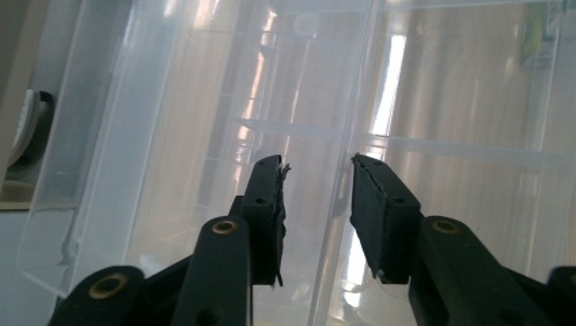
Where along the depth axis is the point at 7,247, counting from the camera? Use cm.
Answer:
100.6 cm
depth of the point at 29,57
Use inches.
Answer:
39.7 in
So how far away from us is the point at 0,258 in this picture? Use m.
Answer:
0.996 m
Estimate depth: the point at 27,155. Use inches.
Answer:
57.0 in
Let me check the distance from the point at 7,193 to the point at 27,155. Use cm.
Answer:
47.0 cm
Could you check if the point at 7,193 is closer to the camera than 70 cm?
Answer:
no
